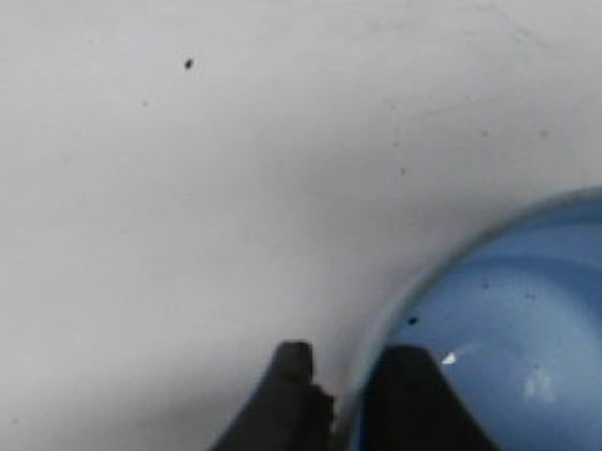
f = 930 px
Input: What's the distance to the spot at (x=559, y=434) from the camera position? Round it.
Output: around 18 centimeters
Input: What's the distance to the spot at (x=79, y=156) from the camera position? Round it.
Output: around 19 centimeters
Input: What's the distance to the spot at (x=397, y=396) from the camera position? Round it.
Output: around 11 centimeters
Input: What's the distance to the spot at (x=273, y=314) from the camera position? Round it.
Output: around 19 centimeters
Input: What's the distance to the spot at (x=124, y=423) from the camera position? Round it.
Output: around 19 centimeters
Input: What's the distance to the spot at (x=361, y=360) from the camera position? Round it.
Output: around 18 centimeters
